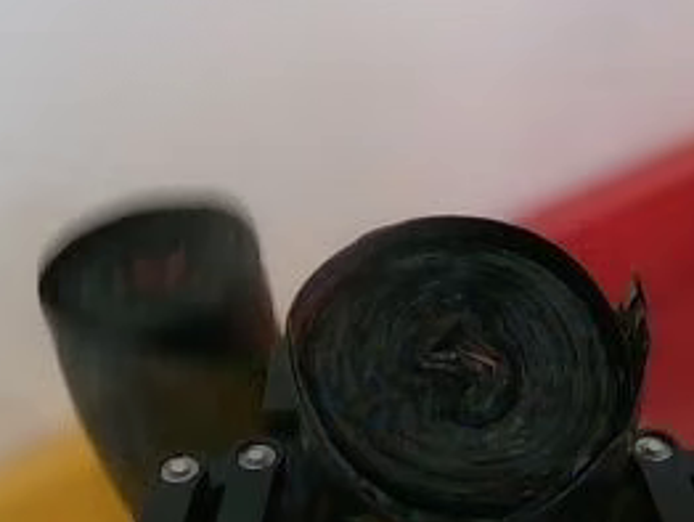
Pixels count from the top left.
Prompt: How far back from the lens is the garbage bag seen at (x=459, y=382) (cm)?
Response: Roughly 13.2 centimeters.

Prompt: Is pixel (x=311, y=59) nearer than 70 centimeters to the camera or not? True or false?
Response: true

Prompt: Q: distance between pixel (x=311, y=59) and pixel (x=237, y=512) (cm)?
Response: Around 18.5 centimeters.

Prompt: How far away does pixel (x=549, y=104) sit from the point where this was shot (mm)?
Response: The camera is 369 millimeters from pixel (x=549, y=104).

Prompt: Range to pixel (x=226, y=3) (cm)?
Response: Pixel (x=226, y=3) sits about 28.1 centimeters away.

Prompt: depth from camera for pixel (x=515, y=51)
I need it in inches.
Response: 13.7 inches from the camera.

